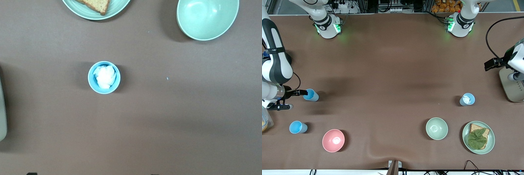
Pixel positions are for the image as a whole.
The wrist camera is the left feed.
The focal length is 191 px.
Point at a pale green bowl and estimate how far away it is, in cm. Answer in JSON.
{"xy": [207, 14], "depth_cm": 46.5}
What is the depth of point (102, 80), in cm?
49.1
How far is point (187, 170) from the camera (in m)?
0.600
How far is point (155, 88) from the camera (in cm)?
53.5
